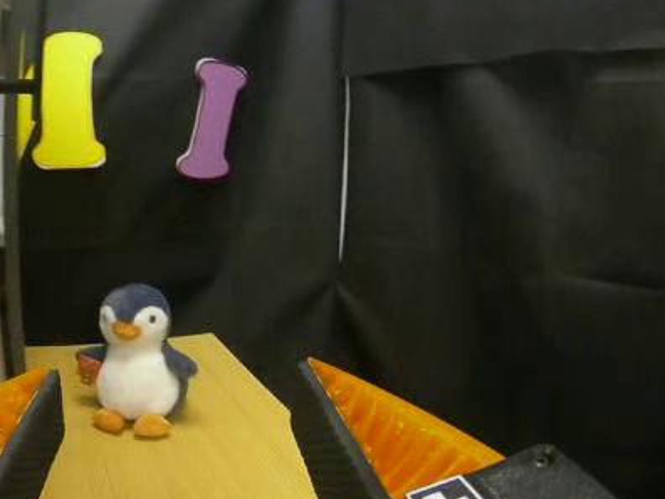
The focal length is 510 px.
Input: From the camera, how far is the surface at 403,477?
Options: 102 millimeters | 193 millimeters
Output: 102 millimeters
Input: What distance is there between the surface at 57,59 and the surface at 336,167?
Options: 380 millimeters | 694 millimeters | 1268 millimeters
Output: 694 millimeters
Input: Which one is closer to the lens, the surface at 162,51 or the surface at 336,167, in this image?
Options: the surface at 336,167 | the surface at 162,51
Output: the surface at 162,51
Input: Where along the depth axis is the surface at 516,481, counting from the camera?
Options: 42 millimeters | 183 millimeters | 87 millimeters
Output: 87 millimeters
